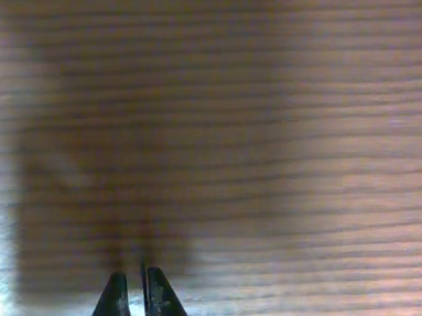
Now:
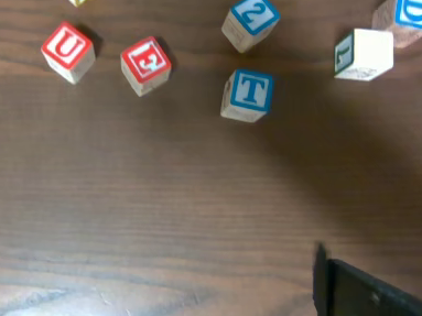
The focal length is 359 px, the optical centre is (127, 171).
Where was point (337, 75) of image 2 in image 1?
out of view
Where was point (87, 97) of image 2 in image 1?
out of view
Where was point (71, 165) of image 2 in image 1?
[248, 131]
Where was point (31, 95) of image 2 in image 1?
out of view
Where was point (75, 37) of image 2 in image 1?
out of view
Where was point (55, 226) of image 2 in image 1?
[208, 303]
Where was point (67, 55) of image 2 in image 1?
out of view
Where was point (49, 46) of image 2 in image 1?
out of view
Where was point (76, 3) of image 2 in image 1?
out of view
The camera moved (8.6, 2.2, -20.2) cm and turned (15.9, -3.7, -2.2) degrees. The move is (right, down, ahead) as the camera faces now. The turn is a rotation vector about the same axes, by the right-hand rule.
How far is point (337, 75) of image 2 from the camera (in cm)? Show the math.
In image 1: out of view, so can't triangulate
Depth ≈ 30.1 cm
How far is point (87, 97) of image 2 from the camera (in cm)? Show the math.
In image 1: out of view, so can't triangulate
Depth ≈ 30.4 cm
